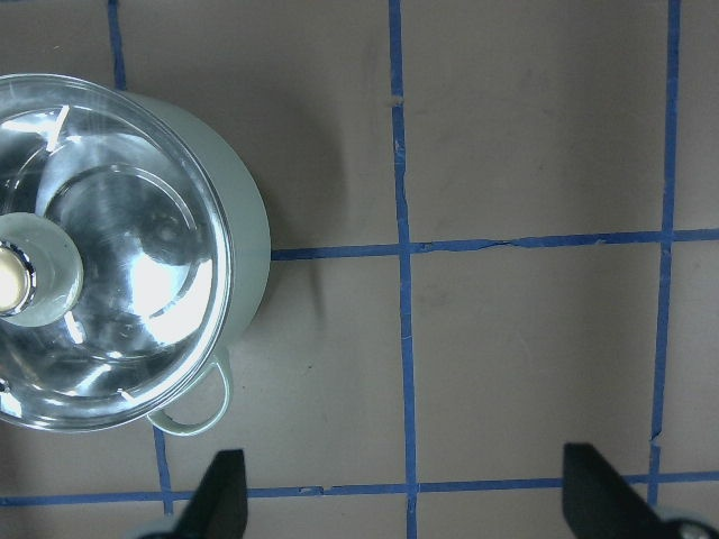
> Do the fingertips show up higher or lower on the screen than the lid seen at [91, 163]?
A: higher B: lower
B
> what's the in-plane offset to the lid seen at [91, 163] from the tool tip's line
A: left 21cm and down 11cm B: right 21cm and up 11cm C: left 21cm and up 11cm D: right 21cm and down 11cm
C
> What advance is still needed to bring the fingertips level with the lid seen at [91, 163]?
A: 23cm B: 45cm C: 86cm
A
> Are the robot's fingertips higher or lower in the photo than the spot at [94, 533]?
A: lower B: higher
B
